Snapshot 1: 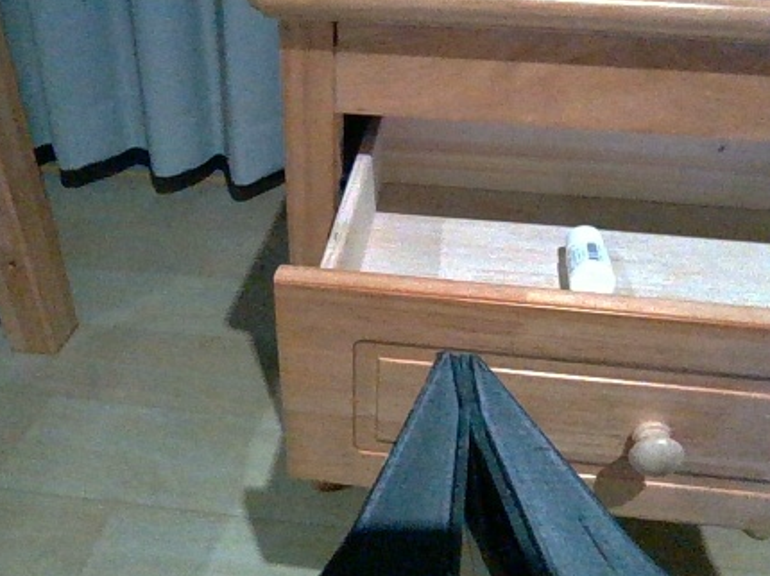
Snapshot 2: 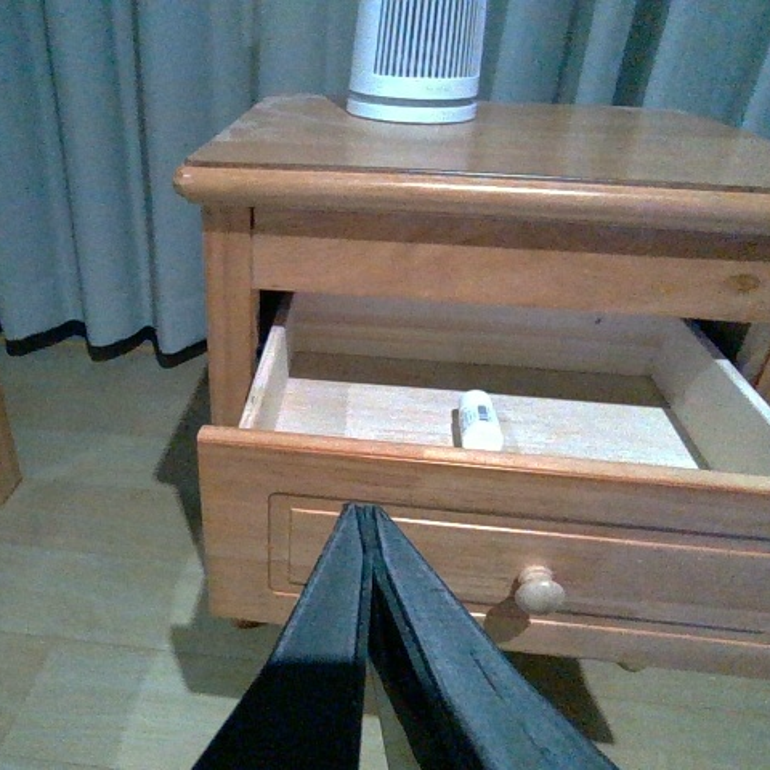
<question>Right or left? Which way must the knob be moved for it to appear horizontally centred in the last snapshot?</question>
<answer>Left.</answer>
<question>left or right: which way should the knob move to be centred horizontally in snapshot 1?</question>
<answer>Left.</answer>
